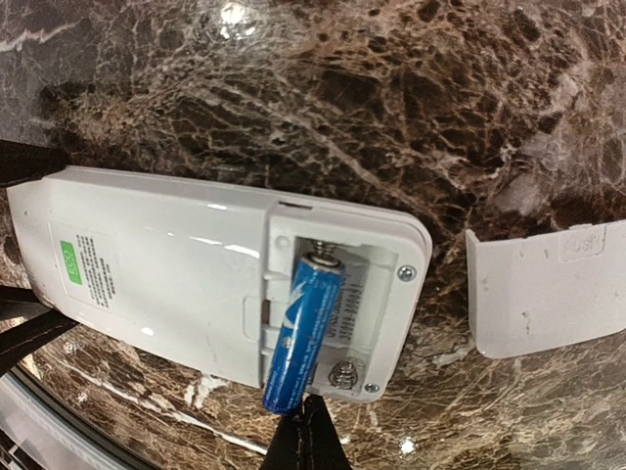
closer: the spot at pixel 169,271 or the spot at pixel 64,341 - the spot at pixel 169,271
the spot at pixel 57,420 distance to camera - 21 centimeters
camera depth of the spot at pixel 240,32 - 7 centimeters
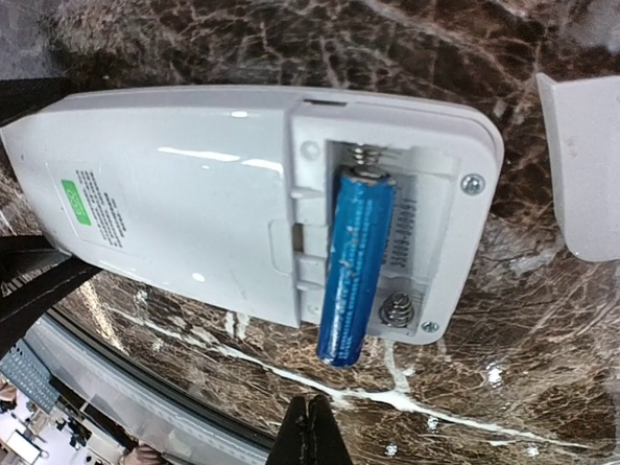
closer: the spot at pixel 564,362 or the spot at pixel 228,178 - the spot at pixel 228,178
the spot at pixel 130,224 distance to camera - 8 centimeters
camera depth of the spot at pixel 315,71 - 6 centimeters
